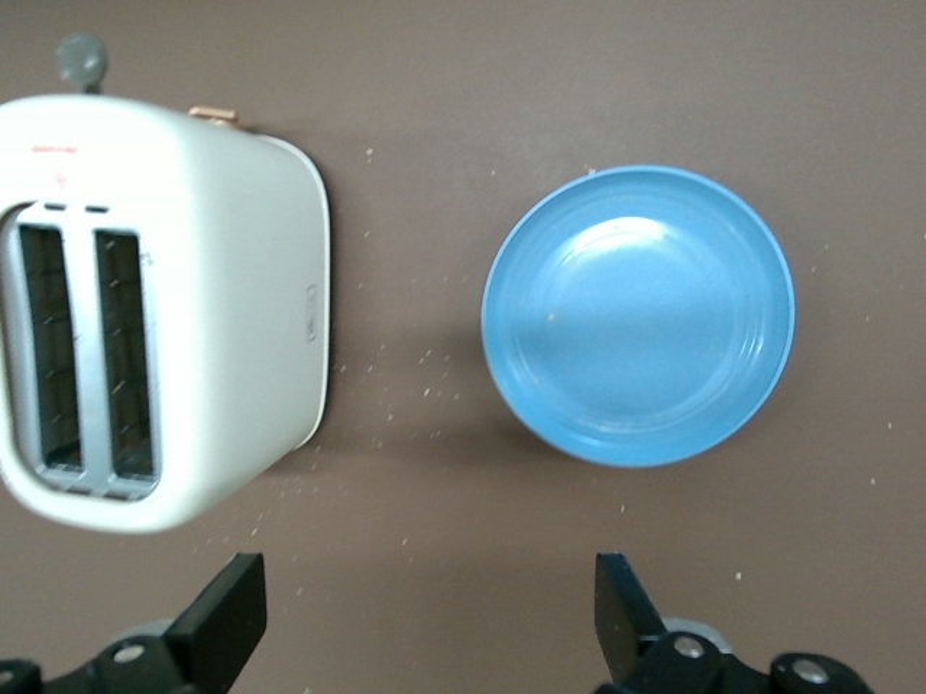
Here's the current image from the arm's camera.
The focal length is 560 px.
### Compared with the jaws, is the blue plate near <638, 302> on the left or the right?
right

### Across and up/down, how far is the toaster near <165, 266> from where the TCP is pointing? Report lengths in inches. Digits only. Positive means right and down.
[-5.2, -3.7]

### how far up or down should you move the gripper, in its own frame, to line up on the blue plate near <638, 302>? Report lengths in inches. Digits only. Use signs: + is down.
-3.1

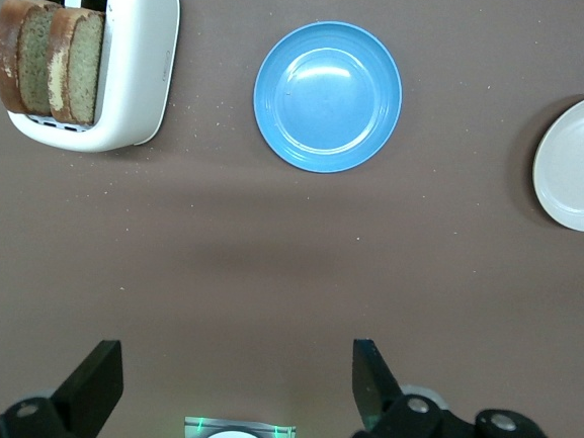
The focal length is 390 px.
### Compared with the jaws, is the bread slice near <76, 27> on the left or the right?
left

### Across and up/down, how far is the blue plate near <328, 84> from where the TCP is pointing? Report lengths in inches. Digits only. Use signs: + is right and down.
[3.9, -7.4]

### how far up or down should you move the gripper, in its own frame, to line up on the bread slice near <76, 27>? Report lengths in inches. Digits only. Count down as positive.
-7.6

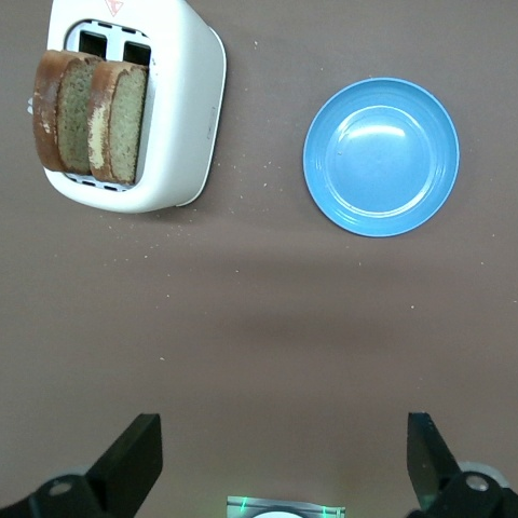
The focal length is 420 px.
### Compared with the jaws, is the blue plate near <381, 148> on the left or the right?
right

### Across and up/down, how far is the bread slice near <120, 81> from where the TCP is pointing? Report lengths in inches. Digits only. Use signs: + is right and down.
[-5.8, -7.7]

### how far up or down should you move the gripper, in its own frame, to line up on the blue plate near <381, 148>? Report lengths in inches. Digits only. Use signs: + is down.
-7.1

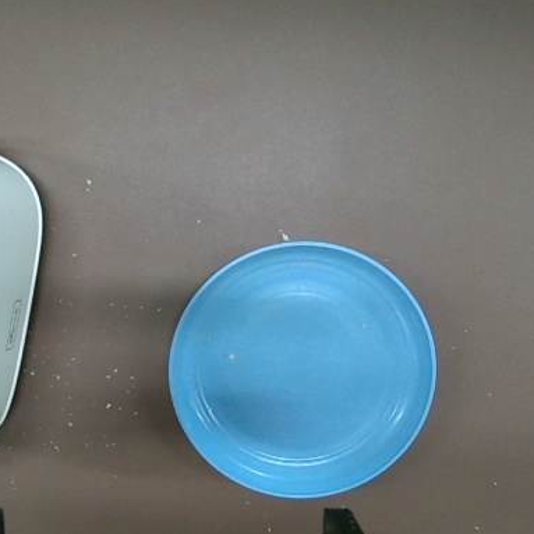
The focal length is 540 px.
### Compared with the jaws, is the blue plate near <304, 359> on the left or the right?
right

